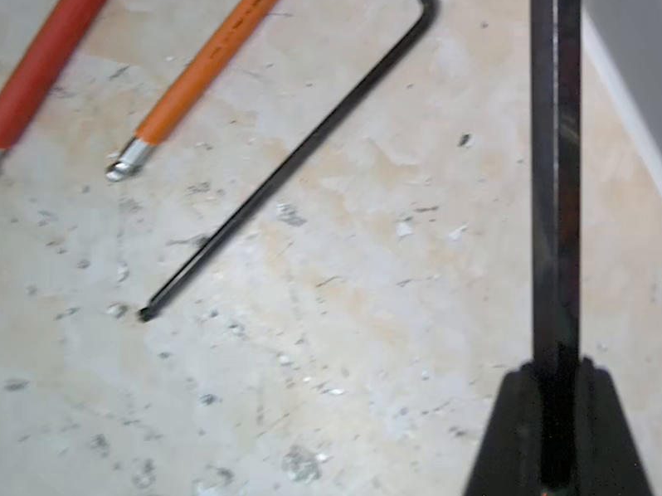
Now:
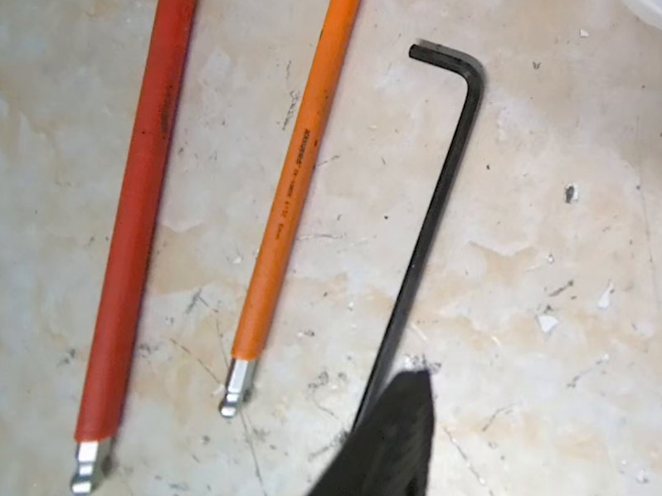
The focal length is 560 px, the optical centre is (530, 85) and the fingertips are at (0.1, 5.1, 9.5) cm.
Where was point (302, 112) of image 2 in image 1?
out of view
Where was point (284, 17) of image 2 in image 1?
out of view
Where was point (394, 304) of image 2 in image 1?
[287, 157]
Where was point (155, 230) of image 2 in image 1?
out of view
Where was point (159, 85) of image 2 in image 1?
out of view
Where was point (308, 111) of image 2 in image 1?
out of view
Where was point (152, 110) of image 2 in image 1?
out of view
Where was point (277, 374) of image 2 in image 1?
[167, 165]
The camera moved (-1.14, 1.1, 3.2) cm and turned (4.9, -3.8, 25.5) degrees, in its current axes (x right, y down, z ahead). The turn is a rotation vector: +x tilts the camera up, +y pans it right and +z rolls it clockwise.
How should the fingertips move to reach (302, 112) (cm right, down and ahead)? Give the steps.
Same point in image 1: out of view, so can't triangulate
Depth ≈ 23.4 cm
Right of the camera = (x − centre x) × depth / focal length = (302 − 530) × 23.4 / 560 = -9.5 cm
Down from the camera = (y − centre y) × depth / focal length = (112 − 85) × 23.4 / 560 = 1.1 cm
Offset = (right, down, depth) − fingertips = (-9.5, 1.1, 23.4) − (0.1, 5.1, 9.5) = (-9.6, -4.0, 13.9) cm
Would the fingertips close on that exact spot? no
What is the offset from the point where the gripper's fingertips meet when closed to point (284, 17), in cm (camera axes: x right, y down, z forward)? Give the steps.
Same point in image 1: out of view, so can't triangulate
Depth ≈ 25.3 cm
Right of the camera ≈ -11.2 cm
Down from the camera ≈ -2.9 cm
Offset = (right, down, depth) − fingertips = (-11.2, -2.9, 25.3) − (0.1, 5.1, 9.5) = (-11.3, -8.0, 15.8) cm
Would the fingertips close on that exact spot? no
